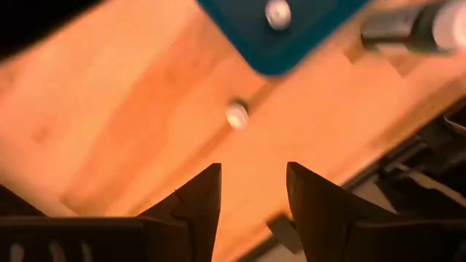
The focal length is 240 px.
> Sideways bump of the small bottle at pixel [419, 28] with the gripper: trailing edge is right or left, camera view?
left
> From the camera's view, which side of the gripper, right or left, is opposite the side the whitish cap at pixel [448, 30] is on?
left
